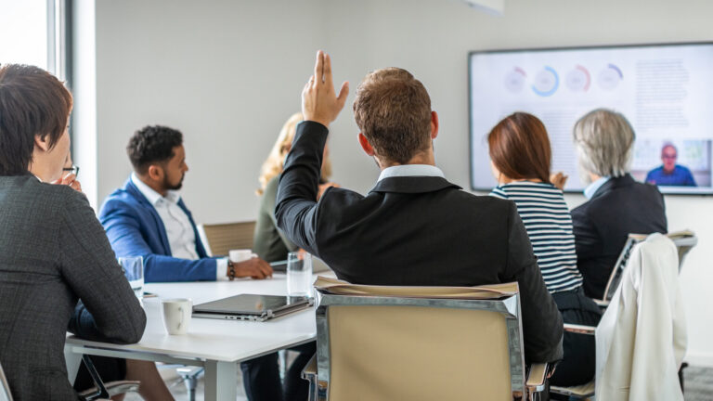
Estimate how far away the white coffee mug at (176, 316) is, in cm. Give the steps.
Edges: (176, 298), (176, 335)
Physical span ≈ 9.0 cm
Apparent span = 335 − 298 = 37 px
Focal length ≈ 730 px
Depth = focal length × physical span ÷ apparent span = 730 × 9.0 ÷ 37 = 177.6 cm
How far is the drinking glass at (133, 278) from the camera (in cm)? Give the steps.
Edges: (119, 257), (141, 300)
Physical span ≈ 13.9 cm
Apparent span = √((141 − 119)² + (300 − 257)²) = 48 px
Depth = focal length × physical span ÷ apparent span = 730 × 13.9 ÷ 48 = 211.4 cm
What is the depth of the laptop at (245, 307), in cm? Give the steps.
Edges: (195, 305), (300, 309)
Physical span ≈ 29.5 cm
Apparent span = √((300 − 195)² + (309 − 305)²) = 105 px
Depth = focal length × physical span ÷ apparent span = 730 × 29.5 ÷ 105 = 205.1 cm
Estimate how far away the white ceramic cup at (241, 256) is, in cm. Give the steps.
Edges: (228, 256), (257, 255)
Physical span ≈ 11.0 cm
Apparent span = √((257 − 228)² + (256 − 255)²) = 29 px
Depth = focal length × physical span ÷ apparent span = 730 × 11.0 ÷ 29 = 276.9 cm
